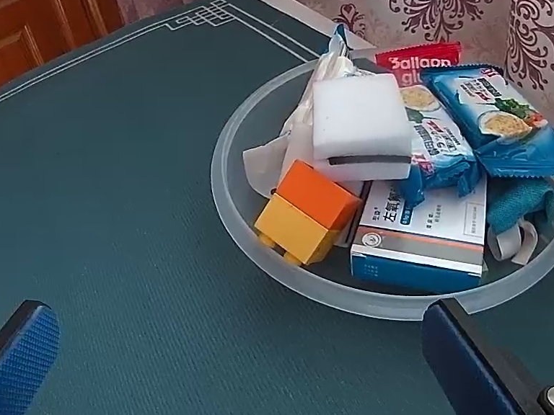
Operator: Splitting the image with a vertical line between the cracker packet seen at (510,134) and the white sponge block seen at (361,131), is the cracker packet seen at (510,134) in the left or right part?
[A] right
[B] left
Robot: A
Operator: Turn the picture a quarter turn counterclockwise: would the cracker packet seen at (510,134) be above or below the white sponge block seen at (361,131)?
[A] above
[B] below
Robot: A
